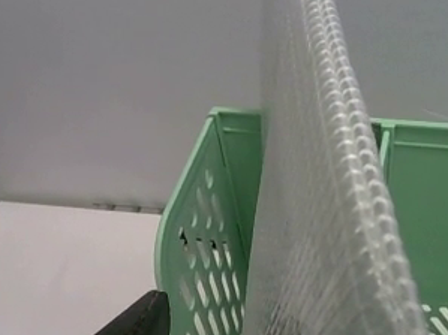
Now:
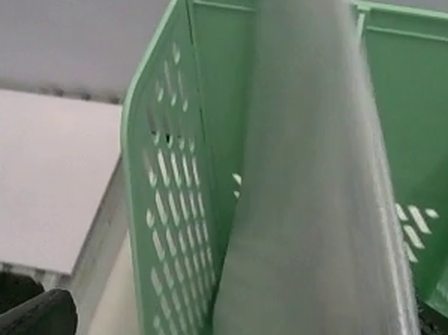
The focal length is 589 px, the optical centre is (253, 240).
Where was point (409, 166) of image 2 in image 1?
out of view
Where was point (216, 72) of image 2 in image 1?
[250, 192]
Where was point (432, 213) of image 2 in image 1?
out of view
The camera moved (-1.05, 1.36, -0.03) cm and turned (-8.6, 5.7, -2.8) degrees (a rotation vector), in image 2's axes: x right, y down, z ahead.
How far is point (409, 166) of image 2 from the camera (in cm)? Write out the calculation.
Same point in image 1: out of view, so can't triangulate
Estimated depth ≈ 32.1 cm
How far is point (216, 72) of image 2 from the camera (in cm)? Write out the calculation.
Same point in image 1: (250, 192)
Lens distortion: small
Corrected for the turn = (250, 192) rotated by (8.6, -5.7, 2.8) degrees = (195, 99)
Shift in y = 99 - 72 = 27 px
Pixels from centre = 99 - 240 = -141 px
Depth = (focal length * move down - pixels from centre * move ahead) / shift = (589 * 1.36 - (-141) * (-0.03)) / 27 = (801.04 - 4.23) / 27 = 796.81 / 27 = 29.5 cm
